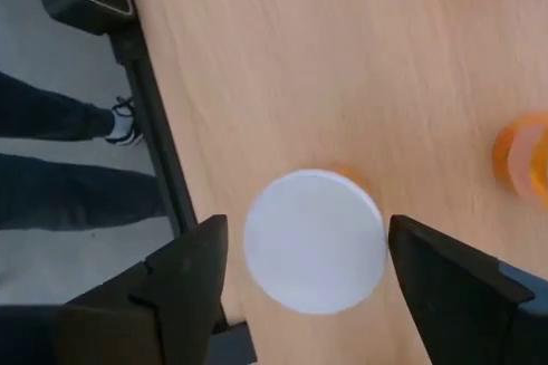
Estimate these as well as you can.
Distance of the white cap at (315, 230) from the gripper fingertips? It's 0.4 inches.
